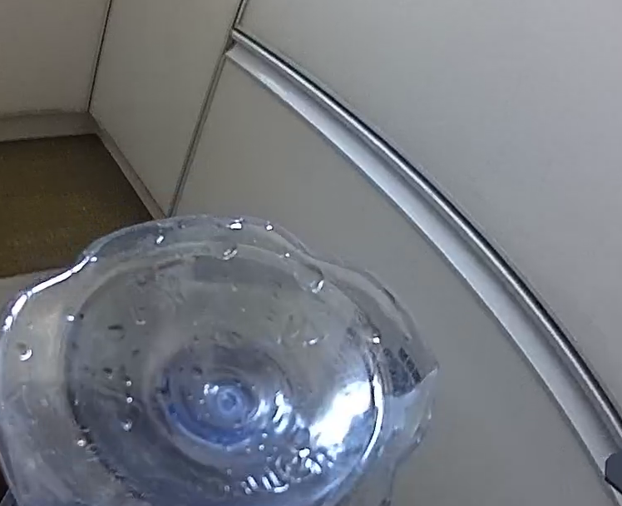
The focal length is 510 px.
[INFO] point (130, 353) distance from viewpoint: 0.08 m.
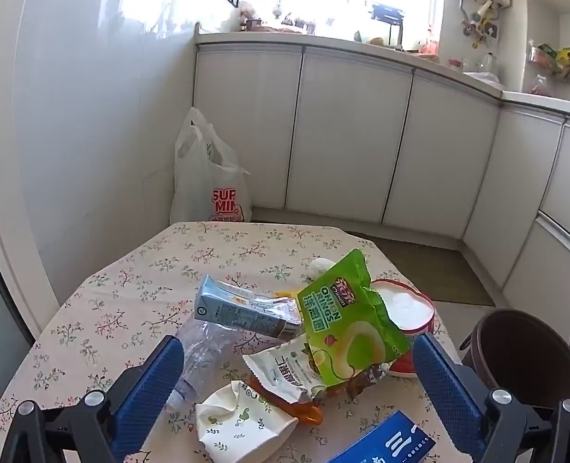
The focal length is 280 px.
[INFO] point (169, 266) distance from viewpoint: 0.47 m.
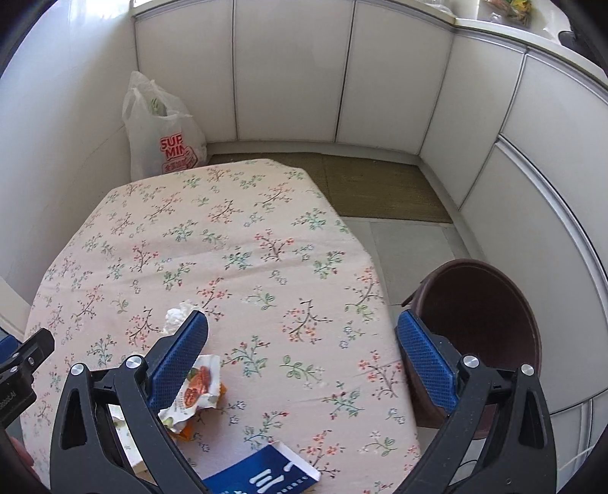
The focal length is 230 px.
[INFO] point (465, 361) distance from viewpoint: 0.06 m.
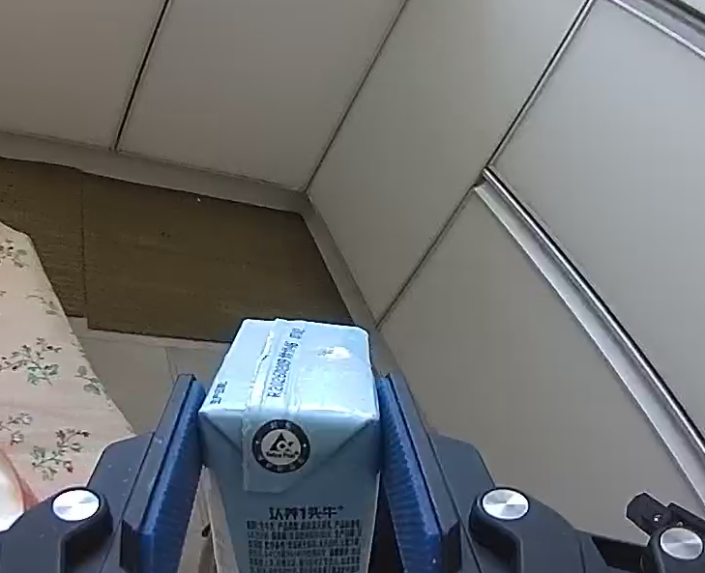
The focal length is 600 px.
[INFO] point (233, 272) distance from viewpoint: 1.04 m.
